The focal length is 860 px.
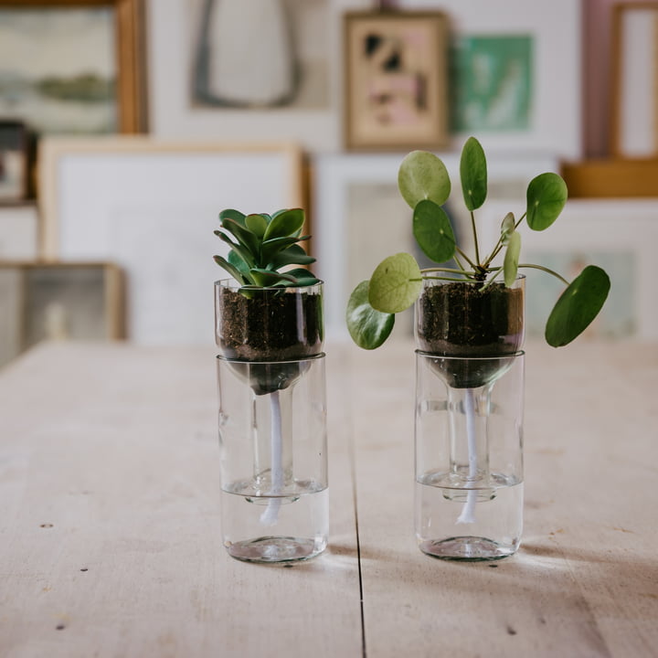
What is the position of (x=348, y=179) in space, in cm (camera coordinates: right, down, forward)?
(6, -49, 284)

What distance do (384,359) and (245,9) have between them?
1.60 m

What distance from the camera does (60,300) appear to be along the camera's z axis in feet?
9.36

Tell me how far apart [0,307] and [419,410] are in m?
2.48

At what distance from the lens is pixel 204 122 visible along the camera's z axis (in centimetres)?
286

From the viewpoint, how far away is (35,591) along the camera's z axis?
0.59 meters

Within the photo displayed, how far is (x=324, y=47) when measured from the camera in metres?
2.84

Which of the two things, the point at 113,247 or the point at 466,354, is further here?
the point at 113,247

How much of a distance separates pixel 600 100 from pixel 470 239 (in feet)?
2.15

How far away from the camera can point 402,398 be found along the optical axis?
4.38ft

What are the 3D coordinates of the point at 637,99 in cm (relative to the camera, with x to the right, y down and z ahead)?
(101, -75, 280)

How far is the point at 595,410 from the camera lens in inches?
47.8

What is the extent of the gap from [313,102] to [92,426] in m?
1.93

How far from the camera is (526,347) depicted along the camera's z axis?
1.83 meters

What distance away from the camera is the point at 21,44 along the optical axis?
290cm

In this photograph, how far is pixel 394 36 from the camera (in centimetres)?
280

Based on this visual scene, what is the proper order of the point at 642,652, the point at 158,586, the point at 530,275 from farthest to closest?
the point at 530,275
the point at 158,586
the point at 642,652

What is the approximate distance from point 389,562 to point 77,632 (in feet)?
0.74

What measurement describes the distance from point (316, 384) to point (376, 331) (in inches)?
2.6

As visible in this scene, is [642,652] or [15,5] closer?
[642,652]

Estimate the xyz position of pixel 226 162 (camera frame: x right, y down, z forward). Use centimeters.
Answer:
(-34, -55, 284)

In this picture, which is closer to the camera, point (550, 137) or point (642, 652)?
point (642, 652)

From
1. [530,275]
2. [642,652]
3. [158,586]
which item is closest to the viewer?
[642,652]
